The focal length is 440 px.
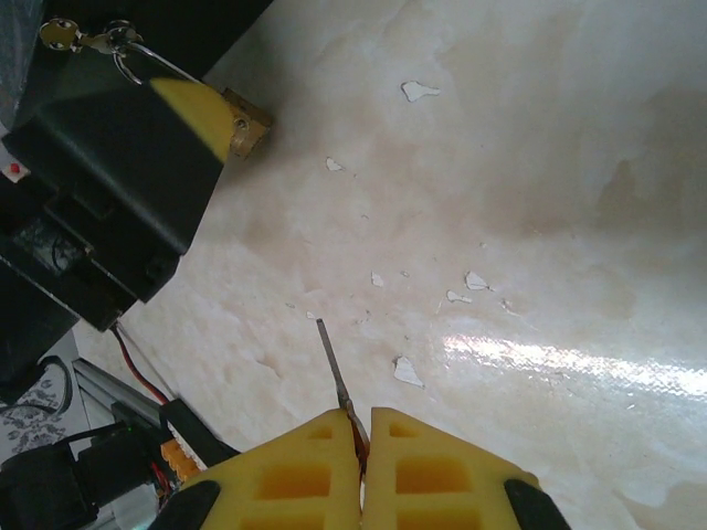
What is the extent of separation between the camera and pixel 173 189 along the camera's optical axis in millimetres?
148

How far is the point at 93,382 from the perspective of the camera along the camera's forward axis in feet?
2.09

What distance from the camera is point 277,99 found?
210 millimetres

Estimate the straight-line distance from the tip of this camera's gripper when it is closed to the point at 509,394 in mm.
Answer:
86

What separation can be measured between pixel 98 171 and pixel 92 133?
0.01 m

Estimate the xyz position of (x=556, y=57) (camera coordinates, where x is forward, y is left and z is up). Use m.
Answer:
(0.123, -0.058, 0.060)

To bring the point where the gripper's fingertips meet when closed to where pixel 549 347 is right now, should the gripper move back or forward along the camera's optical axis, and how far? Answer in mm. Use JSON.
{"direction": "forward", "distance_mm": 50}

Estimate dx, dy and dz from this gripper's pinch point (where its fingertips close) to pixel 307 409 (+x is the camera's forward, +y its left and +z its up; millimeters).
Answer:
(159, 27, -46)

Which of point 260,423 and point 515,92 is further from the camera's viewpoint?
point 260,423

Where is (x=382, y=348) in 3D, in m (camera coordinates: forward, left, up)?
(0.198, -0.013, -0.036)

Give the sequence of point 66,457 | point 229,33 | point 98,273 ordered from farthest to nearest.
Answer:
point 66,457, point 229,33, point 98,273

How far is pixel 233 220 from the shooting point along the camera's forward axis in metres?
0.26

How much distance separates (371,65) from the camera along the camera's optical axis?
6.59 inches

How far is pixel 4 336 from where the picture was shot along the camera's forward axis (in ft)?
0.42

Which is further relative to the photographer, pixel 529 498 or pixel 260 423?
pixel 260 423

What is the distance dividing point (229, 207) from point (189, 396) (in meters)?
0.20

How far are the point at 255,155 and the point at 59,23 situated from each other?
9.6 cm

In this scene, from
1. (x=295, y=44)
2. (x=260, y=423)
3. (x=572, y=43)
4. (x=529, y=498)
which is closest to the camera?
(x=529, y=498)

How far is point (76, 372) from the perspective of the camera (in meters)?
0.70

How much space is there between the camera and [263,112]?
213 millimetres

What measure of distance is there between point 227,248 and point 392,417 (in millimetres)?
215

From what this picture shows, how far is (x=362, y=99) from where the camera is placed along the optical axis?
0.17 metres

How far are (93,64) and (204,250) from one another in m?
0.13

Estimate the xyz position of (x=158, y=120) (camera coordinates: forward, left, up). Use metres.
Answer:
(0.145, 0.066, 0.050)

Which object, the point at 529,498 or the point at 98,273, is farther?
the point at 98,273

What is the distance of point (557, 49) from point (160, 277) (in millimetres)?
144

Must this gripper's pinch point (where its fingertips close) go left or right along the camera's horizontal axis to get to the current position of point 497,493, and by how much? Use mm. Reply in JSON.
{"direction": "right", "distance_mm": 20}
